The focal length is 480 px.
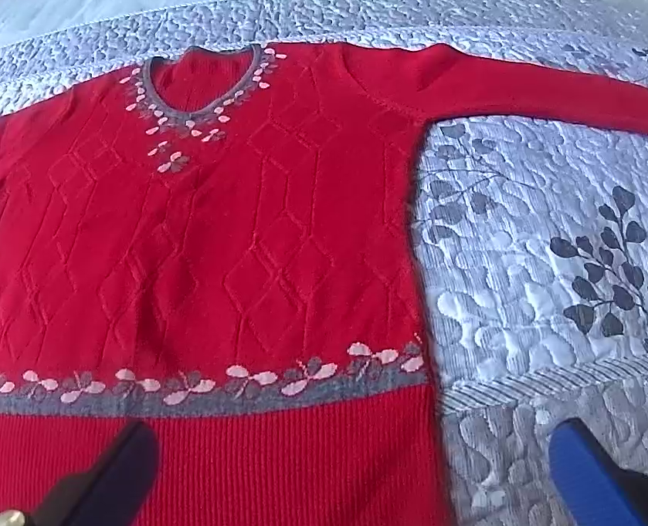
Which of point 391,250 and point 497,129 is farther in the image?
point 497,129

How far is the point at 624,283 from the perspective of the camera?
0.319 metres

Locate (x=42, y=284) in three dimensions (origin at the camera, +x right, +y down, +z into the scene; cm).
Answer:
(-23.5, 1.4, 34.6)

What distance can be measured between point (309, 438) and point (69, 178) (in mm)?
354

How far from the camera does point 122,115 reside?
1.651 feet

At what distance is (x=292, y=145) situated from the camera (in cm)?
43.9

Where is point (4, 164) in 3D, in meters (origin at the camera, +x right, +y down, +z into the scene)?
(-0.377, -0.121, 0.459)

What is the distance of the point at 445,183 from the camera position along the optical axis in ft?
1.284

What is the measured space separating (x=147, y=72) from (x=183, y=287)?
0.358m

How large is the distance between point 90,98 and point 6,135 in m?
0.122

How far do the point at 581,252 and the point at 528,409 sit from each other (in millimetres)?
140

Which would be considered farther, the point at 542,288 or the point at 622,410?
the point at 542,288

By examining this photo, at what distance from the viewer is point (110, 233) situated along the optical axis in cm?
37.9

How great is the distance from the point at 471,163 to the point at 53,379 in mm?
382

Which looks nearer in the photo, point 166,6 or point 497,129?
point 497,129

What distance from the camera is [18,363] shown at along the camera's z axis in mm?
299

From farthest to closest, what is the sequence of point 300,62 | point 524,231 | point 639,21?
point 639,21
point 300,62
point 524,231

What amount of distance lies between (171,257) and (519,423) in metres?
0.279

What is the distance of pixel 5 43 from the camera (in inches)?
26.52

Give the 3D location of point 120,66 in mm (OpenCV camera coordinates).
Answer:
(-283, -274, 576)

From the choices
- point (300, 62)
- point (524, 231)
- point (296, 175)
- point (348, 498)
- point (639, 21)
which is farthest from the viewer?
point (639, 21)

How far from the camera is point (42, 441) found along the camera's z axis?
26.4 cm

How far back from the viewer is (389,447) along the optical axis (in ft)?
0.854
